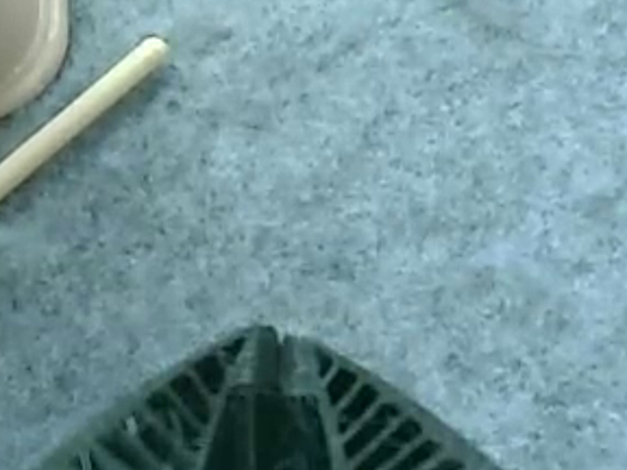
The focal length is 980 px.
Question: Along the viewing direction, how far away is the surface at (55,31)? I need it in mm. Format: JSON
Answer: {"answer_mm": 209}

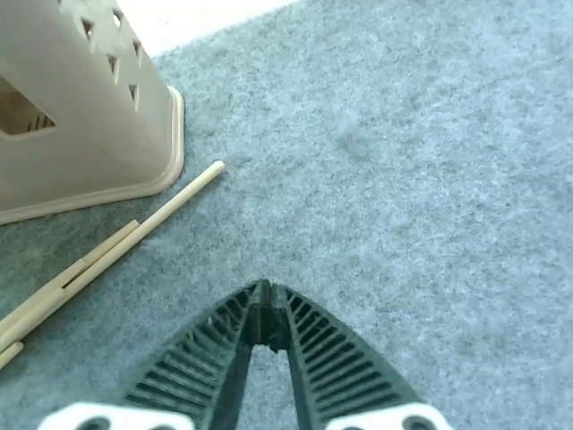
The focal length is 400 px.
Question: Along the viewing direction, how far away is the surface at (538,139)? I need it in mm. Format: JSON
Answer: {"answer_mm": 188}

